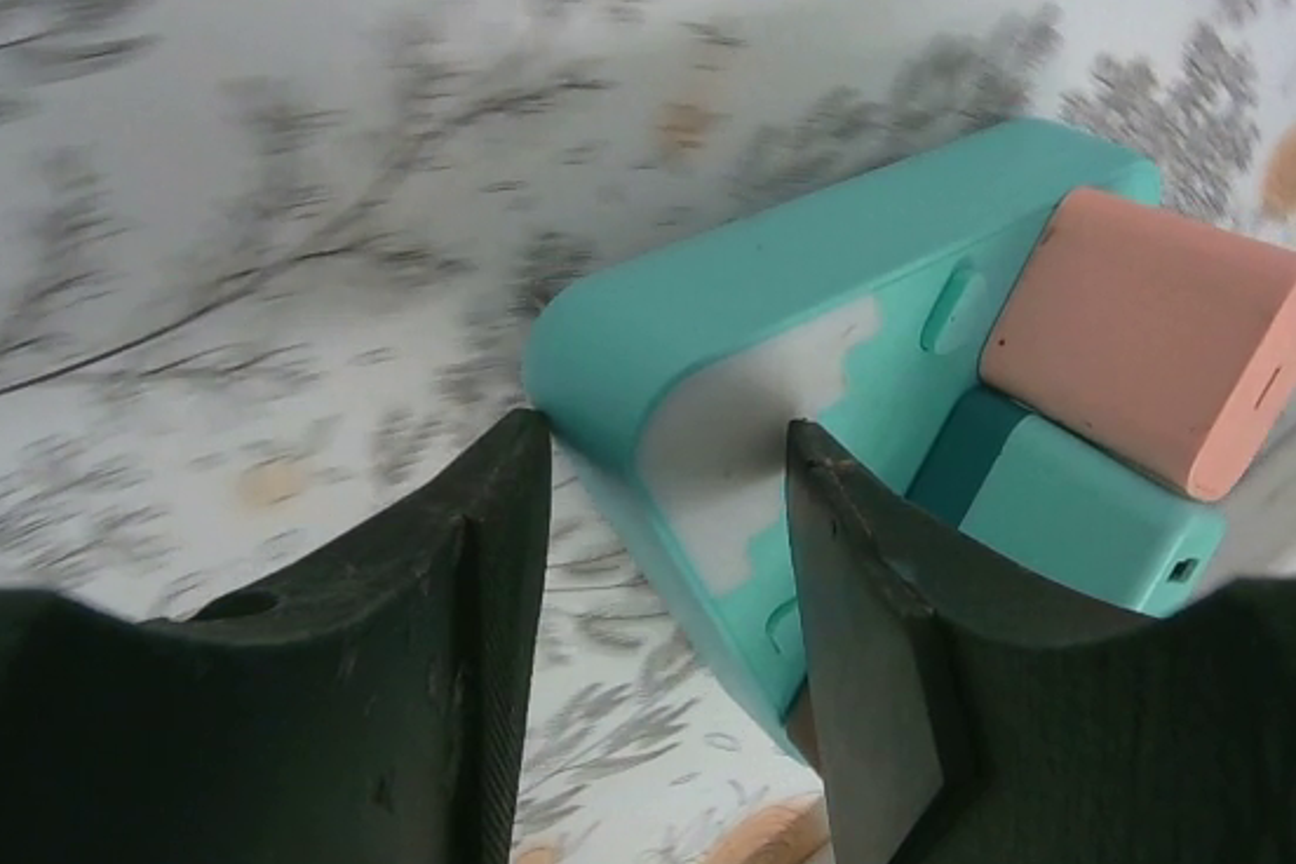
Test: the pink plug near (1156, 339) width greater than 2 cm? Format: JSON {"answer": true}
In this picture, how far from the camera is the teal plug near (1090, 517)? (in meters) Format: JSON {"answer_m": 0.154}
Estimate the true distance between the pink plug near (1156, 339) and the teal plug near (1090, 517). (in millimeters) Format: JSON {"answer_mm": 32}
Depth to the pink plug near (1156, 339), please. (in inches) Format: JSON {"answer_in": 5.9}
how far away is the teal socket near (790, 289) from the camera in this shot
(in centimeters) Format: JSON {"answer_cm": 14.3}
